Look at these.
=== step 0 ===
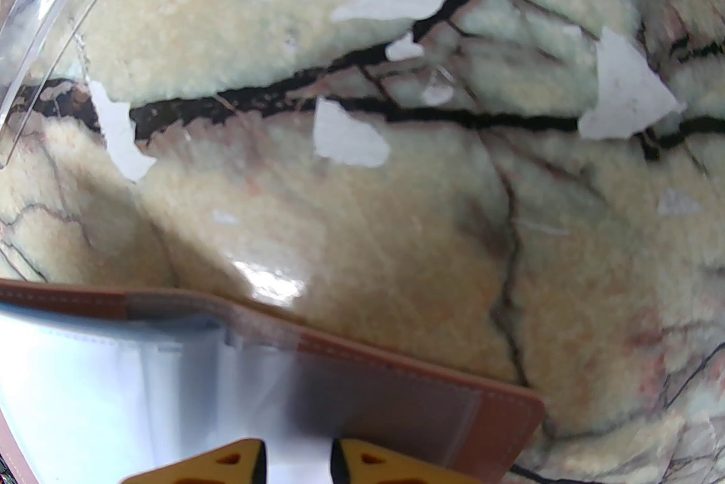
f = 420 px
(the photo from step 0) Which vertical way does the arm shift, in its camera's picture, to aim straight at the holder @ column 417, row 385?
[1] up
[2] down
1
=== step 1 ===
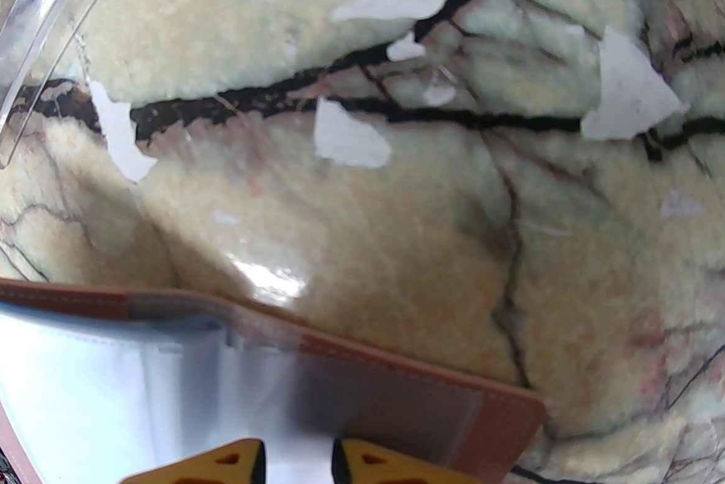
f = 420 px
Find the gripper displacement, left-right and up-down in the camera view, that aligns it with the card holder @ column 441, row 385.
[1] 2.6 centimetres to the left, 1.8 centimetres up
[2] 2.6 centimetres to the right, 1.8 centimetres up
2
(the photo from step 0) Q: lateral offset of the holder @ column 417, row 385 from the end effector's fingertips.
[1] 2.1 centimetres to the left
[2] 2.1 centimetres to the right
2
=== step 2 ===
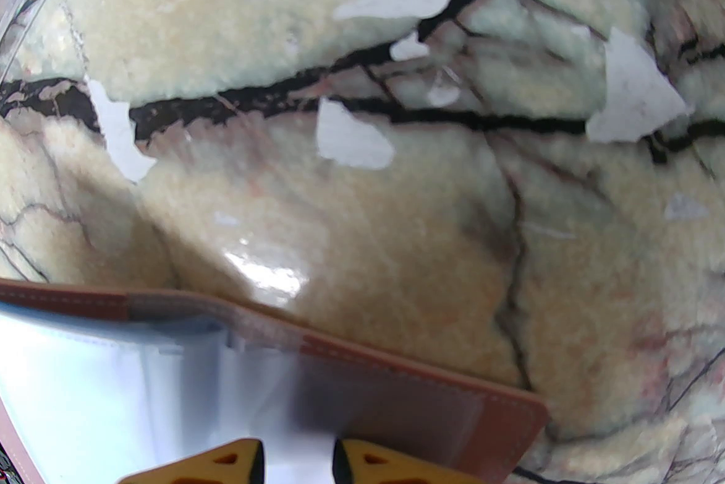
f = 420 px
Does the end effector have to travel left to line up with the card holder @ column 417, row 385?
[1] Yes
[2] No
2
